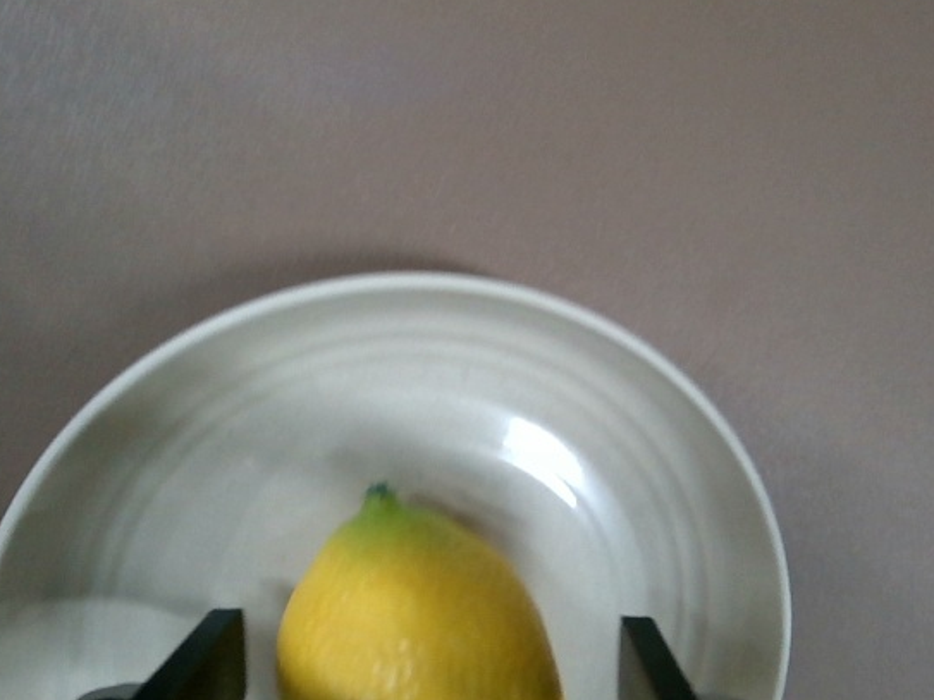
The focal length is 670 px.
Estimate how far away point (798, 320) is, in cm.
18.8
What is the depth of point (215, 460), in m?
0.155
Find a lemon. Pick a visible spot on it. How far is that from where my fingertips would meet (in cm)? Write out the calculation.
Where the fingertips would meet: at (433, 649), depth ~ 16.4 cm
Lemon: at (423, 664), depth ~ 12.0 cm
Ahead = object depth - fingertip depth = 12.0 - 16.4 = -4.4 cm
Right of the fingertips ~ 0.1 cm
Down from the fingertips ~ -1.4 cm
Total distance = sqrt(ahead**2 + right**2 + down**2) = sqrt((-4.4)**2 + 0.1**2 + (-1.4)**2) = 4.6 cm
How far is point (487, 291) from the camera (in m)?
0.146
